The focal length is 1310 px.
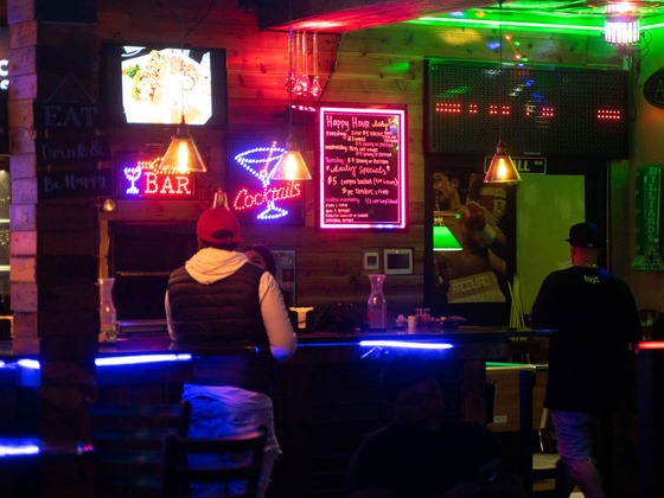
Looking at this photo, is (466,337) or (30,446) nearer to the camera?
(30,446)

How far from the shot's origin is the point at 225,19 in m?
9.62

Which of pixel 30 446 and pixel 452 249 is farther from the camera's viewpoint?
pixel 452 249

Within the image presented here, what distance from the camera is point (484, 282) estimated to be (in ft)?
35.2

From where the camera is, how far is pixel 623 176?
440 inches

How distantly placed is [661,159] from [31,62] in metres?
6.72

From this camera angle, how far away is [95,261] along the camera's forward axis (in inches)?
218

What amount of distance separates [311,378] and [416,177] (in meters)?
3.26

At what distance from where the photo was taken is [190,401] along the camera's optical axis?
238 inches

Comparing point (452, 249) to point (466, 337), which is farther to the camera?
point (452, 249)

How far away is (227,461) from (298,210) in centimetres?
433

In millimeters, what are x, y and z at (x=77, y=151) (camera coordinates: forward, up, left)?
(5488, 411, 1068)

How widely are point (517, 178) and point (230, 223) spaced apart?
3702mm

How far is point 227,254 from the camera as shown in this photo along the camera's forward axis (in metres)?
6.06

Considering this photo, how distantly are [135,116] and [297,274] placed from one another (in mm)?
1756

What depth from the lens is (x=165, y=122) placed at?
9225 millimetres

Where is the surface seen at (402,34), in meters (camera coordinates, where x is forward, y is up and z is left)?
(10.27, 1.68, -0.55)

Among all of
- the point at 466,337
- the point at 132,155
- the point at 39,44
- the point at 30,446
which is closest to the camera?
the point at 30,446

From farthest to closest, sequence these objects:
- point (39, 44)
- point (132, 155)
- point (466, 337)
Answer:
point (132, 155)
point (466, 337)
point (39, 44)

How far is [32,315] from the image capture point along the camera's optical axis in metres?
5.45

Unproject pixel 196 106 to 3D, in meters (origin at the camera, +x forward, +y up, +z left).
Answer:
(9.33, 1.02, 0.97)

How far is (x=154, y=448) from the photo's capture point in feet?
19.8

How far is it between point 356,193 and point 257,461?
5.80 meters
